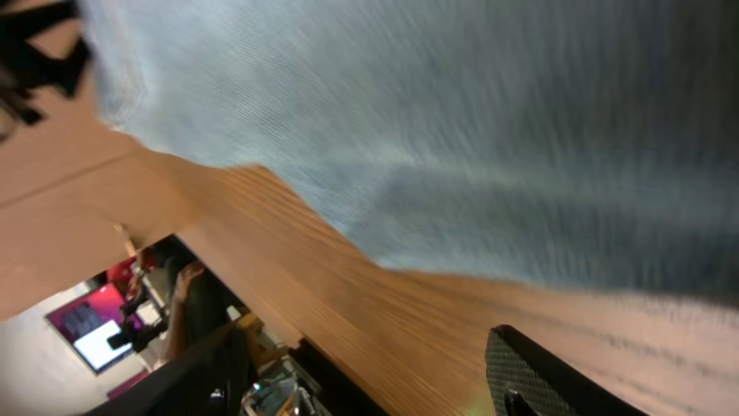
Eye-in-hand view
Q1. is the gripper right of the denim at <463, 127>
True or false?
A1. False

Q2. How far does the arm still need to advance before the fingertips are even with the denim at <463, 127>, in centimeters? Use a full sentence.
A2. The denim at <463, 127> lies ahead of the gripper tips, along the gripper axis, by 3.8 centimeters.

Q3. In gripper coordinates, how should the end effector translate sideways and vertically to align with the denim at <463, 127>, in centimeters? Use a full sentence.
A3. In the gripper's frame, pointing the fingers straight at the denim at <463, 127> calls for a shift of 2.8 centimeters right and 4.7 centimeters up.

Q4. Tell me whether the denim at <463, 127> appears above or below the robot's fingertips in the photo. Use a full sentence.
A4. In the photo, the denim at <463, 127> is above the robot's fingertips.

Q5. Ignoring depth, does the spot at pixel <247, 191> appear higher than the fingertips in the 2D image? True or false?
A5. True.

